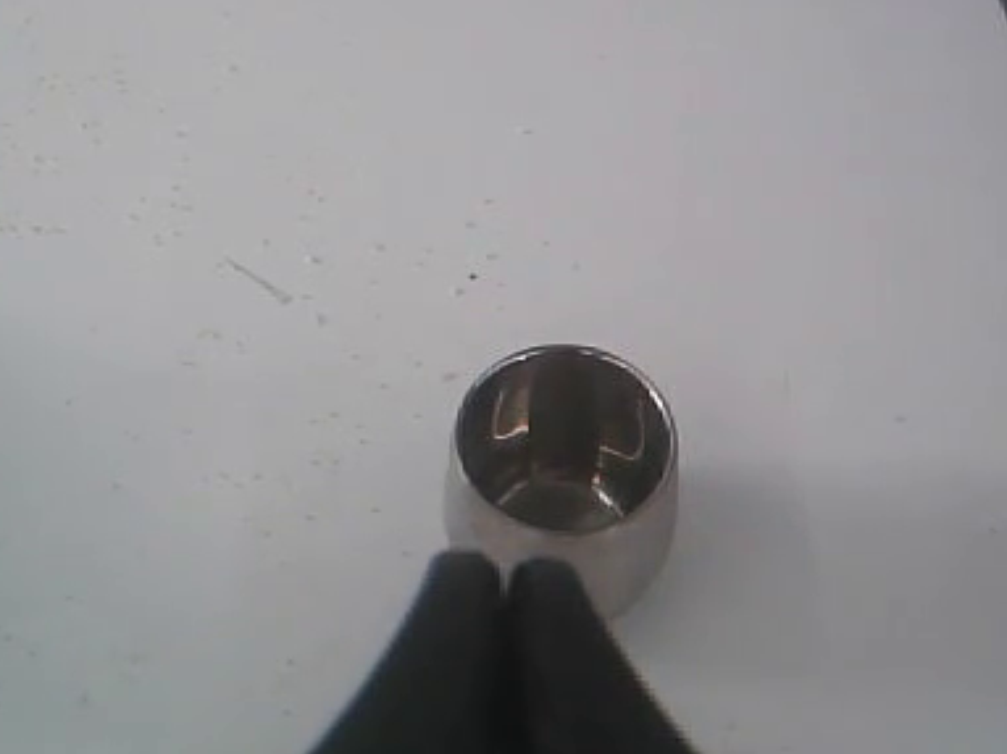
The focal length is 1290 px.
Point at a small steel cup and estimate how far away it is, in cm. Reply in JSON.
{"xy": [563, 458], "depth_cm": 43.7}
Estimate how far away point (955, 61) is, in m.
0.60
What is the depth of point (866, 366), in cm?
49.1
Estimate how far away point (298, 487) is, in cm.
46.0
